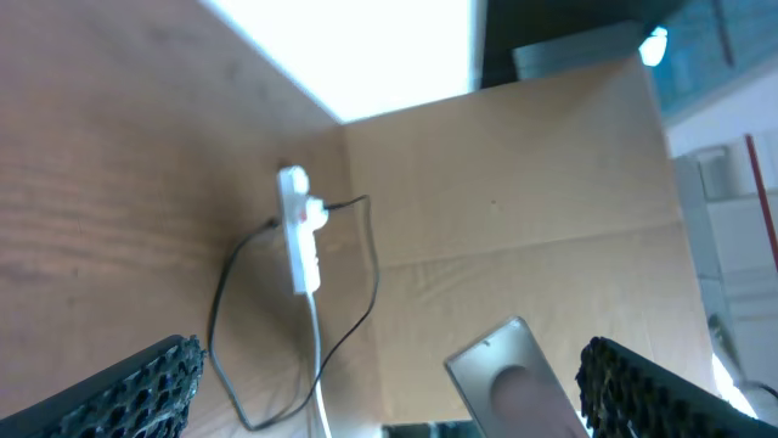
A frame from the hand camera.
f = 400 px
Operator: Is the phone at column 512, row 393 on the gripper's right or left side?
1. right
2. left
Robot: 1
